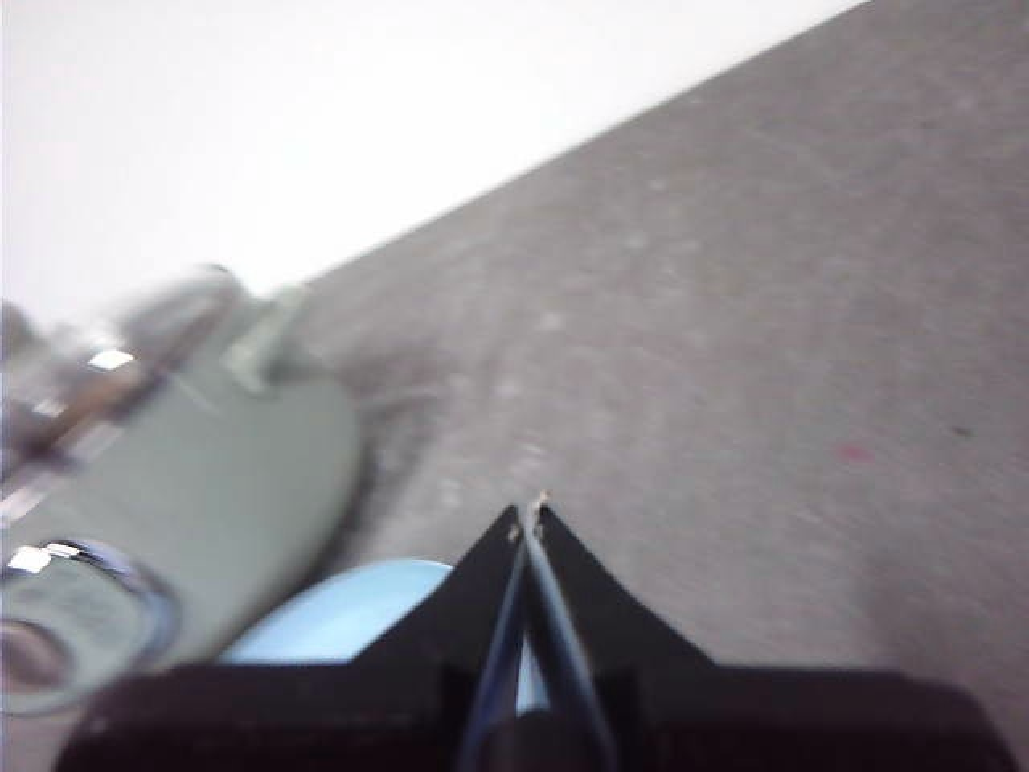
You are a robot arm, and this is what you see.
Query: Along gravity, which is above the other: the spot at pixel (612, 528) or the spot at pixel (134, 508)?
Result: spot at pixel (134, 508)
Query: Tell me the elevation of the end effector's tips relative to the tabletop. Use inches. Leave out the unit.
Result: 5.1
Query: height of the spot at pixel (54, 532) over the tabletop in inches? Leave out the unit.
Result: 4.6
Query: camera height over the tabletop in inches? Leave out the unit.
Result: 8.5
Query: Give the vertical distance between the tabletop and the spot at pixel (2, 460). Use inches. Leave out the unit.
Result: 5.8
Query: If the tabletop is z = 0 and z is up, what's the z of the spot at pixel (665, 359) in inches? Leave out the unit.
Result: 0.0
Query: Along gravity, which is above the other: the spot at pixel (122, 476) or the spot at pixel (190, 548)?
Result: spot at pixel (122, 476)
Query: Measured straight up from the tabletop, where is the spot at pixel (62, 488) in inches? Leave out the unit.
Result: 5.0
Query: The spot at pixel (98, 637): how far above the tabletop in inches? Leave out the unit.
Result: 2.7
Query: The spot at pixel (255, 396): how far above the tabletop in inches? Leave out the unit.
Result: 3.9
